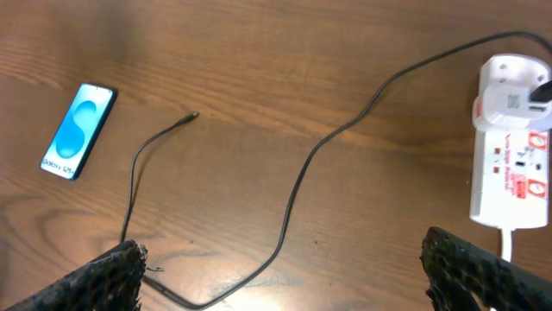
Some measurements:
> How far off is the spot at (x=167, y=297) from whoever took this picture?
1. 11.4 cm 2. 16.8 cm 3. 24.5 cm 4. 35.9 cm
4
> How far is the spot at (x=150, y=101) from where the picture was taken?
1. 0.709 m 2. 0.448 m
2
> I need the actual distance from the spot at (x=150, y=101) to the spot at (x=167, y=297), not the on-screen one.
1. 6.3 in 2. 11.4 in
2
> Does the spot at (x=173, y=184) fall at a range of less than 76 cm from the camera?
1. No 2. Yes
2
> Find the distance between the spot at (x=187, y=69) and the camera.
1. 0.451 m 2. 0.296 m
1
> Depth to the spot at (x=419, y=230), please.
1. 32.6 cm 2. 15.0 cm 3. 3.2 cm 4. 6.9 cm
1
